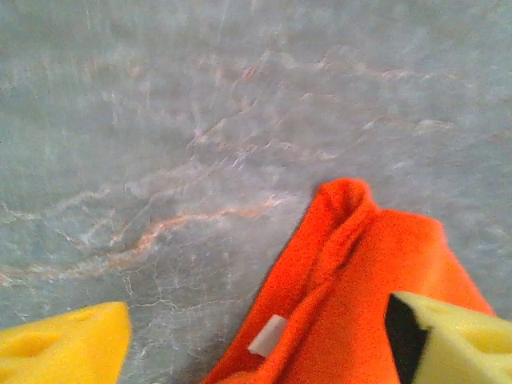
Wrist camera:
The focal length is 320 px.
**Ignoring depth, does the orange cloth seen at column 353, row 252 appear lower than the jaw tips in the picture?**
No.

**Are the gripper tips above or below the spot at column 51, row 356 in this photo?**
The gripper tips appear above the spot at column 51, row 356 in the photo.

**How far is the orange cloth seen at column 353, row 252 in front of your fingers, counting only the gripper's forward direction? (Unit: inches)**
Looks like 3 in.

